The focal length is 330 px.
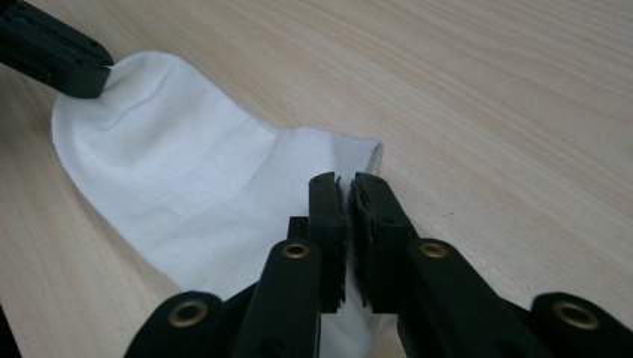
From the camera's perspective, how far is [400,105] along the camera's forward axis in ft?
0.553

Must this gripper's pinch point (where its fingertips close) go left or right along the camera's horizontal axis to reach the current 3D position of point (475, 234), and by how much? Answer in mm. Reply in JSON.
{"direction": "right", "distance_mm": 57}

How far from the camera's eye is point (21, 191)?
0.537ft

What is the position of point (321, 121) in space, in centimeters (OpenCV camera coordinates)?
(0.3, -3.0, 16.8)

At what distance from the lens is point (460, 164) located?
0.149 meters

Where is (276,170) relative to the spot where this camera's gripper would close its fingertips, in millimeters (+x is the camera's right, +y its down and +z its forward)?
(-25, -10, 23)

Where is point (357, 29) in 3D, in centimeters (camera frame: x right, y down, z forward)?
(2.6, -9.2, 19.9)

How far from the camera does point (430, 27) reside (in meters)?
0.194

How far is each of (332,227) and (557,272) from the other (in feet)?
0.342

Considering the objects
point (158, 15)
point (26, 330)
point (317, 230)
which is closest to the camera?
point (317, 230)

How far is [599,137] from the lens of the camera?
0.150m

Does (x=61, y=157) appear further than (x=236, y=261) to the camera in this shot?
Yes

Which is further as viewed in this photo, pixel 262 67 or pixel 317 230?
pixel 262 67

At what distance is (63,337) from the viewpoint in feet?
0.421

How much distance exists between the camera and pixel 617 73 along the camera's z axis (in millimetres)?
166

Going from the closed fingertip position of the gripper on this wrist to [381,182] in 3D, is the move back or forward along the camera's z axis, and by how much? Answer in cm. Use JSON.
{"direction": "back", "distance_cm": 1.8}

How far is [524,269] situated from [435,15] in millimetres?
155

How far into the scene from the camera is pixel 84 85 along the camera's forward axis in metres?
0.154

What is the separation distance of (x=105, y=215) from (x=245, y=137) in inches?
2.81

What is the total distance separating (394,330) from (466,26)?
0.179 metres

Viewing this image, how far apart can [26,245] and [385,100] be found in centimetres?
18.7

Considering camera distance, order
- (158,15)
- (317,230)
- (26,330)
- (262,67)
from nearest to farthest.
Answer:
(317,230), (26,330), (262,67), (158,15)

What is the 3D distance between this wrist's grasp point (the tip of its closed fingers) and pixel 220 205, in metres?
0.056

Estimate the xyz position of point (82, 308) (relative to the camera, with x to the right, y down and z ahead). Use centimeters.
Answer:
(-9.6, 5.4, 13.3)

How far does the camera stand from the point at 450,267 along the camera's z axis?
0.208ft

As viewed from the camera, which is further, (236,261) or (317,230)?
(236,261)

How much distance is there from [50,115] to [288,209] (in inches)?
6.55
